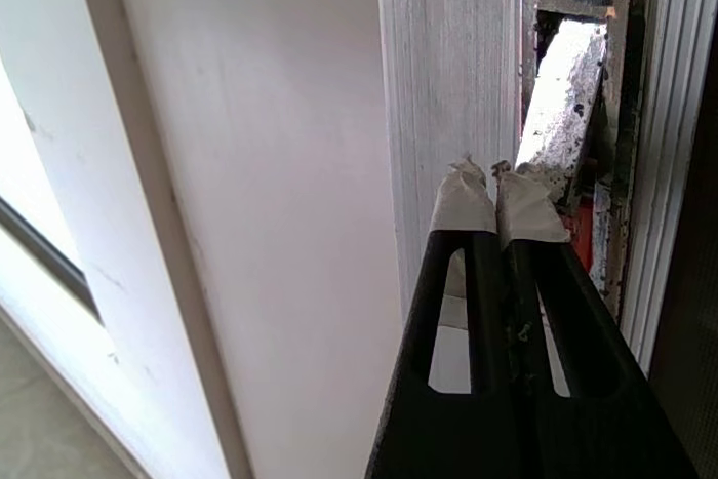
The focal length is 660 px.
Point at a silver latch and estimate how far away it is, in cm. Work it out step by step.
Position in the image: (564, 95)
Edges: (545, 170), (582, 22)
Size in pixels = sqrt((582 - 545)**2 + (170 - 22)**2) = 153 px
True size ~ 3.1 cm
Distance from the camera = focal length * true size / size in pixels = 660 * 3.1 / 153 = 13.4 cm
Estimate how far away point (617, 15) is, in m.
0.131
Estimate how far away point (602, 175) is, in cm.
14.5
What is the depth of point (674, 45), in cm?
13.0
